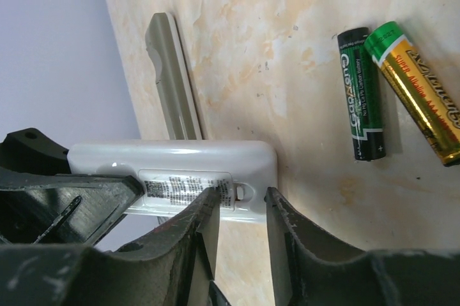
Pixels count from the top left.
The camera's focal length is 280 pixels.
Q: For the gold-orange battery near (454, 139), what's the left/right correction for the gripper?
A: Something like 2.2 in right.
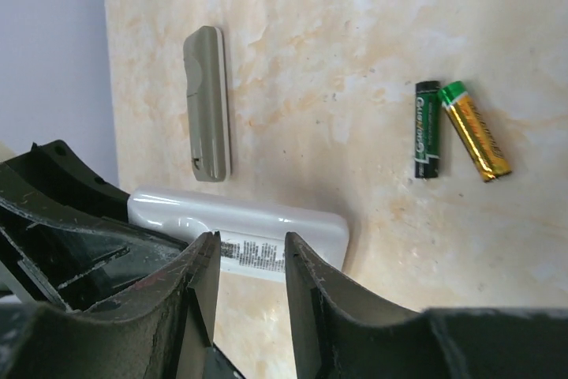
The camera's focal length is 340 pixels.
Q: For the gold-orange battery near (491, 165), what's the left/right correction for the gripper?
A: Something like 3.7 in right.
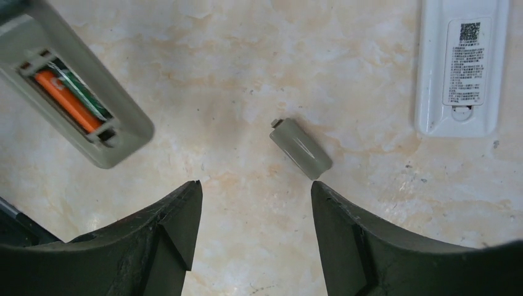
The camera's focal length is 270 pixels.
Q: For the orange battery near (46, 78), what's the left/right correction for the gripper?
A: Something like 4.8 in left.
